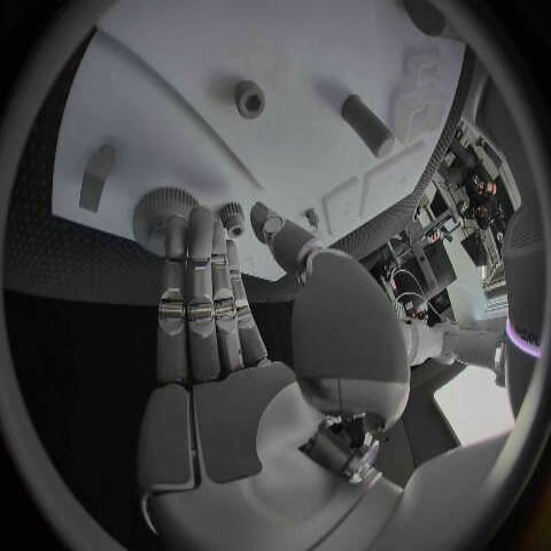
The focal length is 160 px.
Could you check which is nearer to the camera, pixel column 243, row 235 or pixel column 191, row 180? Format: JSON
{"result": "pixel column 191, row 180"}

How far is pixel column 216, row 164 from where the picture was taken? Use cm. Format: JSON
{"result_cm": 9.7}

What is the distance between the camera and pixel column 300, row 145? Use cm. Format: JSON
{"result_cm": 10.5}

i need the depth for pixel column 282, row 203
Use cm. Format: JSON
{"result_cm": 16.1}

Pixel column 282, row 203 and pixel column 216, row 164: distance? Use cm. Format: JSON
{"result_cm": 8.3}

